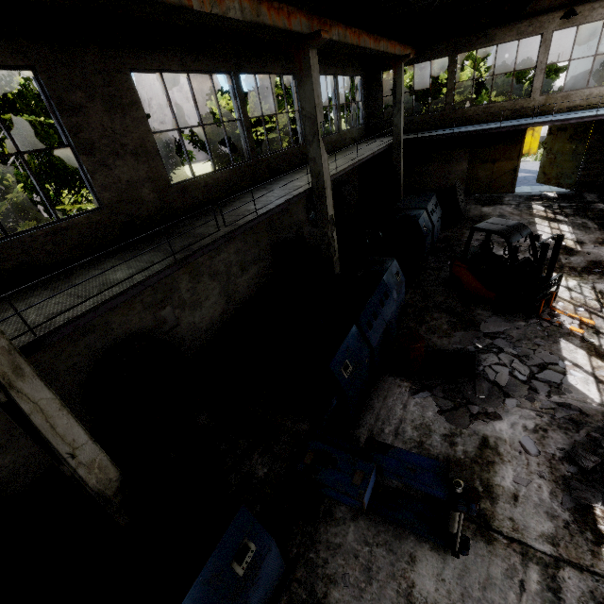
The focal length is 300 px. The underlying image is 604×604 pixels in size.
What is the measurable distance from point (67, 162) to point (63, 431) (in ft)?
43.3

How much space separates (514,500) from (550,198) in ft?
59.3

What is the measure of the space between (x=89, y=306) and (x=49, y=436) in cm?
187

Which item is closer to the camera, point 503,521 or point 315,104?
point 503,521

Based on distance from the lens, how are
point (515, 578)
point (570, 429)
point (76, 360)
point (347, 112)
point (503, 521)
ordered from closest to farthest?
point (515, 578)
point (503, 521)
point (570, 429)
point (76, 360)
point (347, 112)

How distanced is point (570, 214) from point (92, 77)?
19.3m

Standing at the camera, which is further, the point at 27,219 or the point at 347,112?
the point at 347,112

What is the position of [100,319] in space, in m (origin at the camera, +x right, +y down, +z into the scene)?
(-4.80, 0.42, 7.20)

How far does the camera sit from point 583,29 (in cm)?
7538

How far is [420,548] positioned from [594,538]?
2.55 meters

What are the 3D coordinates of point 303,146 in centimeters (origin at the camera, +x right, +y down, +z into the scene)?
(6, -708, 1378)

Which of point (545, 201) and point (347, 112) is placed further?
point (347, 112)

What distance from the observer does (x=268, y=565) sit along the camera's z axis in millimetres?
4250

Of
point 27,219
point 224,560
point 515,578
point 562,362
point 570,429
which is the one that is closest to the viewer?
point 224,560

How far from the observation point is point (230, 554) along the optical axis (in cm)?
381

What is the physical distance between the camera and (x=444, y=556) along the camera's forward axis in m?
4.64

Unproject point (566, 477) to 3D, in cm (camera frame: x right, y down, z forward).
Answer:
(462, 306, 527)

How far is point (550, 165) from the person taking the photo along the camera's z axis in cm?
1834

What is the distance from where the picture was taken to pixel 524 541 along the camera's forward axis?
4.64m

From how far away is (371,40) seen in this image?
11.4m

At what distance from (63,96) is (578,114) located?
2015 centimetres

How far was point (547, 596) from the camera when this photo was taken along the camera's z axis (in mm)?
4109

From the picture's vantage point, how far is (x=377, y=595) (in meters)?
4.39
